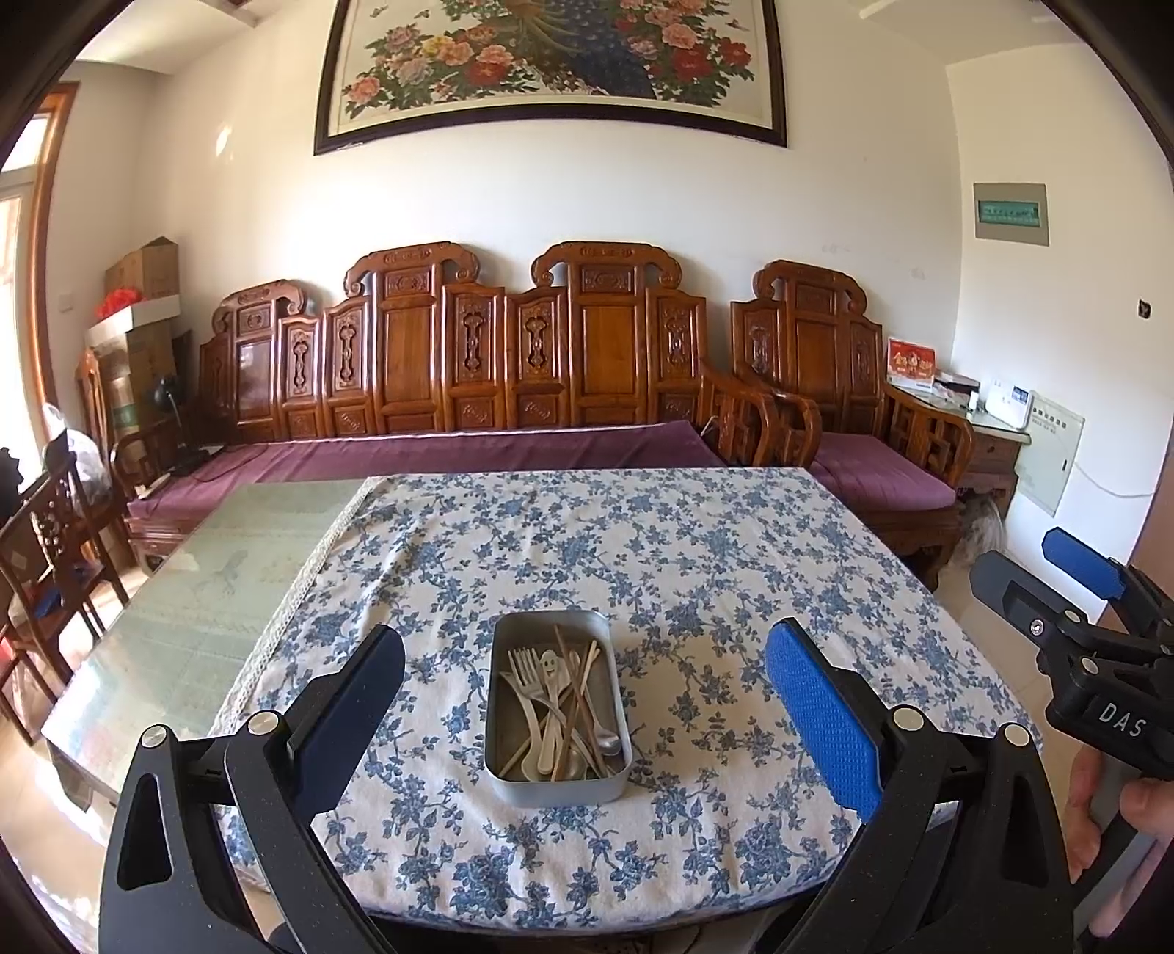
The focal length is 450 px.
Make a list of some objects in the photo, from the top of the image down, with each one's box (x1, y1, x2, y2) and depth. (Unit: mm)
- carved wooden sofa: [113, 242, 816, 564]; 1471 mm
- carved wooden sofa: [731, 261, 974, 589]; 1503 mm
- purple seat cushion: [128, 421, 723, 521]; 1392 mm
- purple seat cushion: [811, 432, 956, 512]; 1185 mm
- blue floral tablecloth: [222, 468, 1029, 931]; 319 mm
- gray metal tray: [484, 610, 632, 808]; 405 mm
- plastic spoon: [538, 650, 569, 776]; 438 mm

